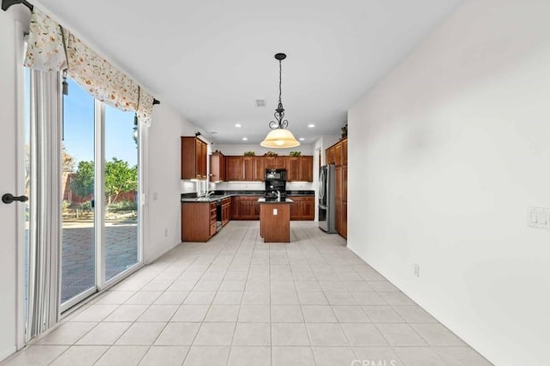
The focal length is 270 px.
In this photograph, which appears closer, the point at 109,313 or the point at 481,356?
the point at 481,356

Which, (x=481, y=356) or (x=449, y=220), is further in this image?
(x=449, y=220)

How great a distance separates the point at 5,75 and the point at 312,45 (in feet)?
8.29

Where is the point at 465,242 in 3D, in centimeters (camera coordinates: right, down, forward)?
(148, 46, 211)

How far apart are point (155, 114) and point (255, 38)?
8.16ft

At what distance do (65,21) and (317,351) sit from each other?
346cm

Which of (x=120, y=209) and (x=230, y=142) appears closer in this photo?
(x=120, y=209)

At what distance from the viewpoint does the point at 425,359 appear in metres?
1.91

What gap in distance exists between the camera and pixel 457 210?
7.18 ft

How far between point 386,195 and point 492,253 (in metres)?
1.65

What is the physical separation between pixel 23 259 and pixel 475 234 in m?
3.38

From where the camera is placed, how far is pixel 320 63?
317 cm

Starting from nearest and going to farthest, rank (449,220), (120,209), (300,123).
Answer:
(449,220)
(120,209)
(300,123)

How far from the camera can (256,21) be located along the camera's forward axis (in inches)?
91.7

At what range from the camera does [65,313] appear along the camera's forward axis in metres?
2.48

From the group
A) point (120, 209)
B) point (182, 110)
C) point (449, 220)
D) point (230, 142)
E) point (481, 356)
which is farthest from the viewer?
point (230, 142)

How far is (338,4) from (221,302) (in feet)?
9.59

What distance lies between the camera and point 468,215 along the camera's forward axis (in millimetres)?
2073

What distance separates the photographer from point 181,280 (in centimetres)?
339

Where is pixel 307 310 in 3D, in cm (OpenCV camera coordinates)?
(31, 124, 262)

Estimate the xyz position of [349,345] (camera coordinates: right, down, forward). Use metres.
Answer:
(0.57, 1.24, 2.06)

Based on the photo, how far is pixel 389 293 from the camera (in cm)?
301

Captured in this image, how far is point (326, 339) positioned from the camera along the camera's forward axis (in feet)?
6.98
